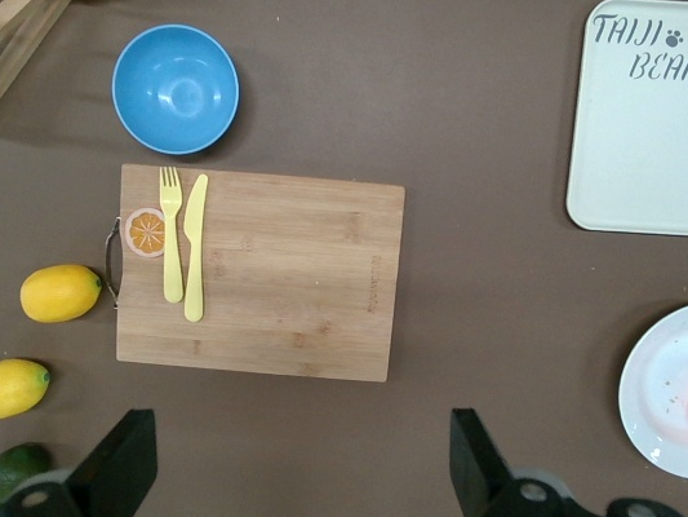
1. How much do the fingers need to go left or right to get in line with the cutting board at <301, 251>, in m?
Left by 0.031 meters
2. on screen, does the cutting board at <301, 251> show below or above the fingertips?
Above
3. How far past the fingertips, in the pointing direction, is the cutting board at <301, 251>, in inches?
16.7 inches
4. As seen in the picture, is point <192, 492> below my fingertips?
Yes
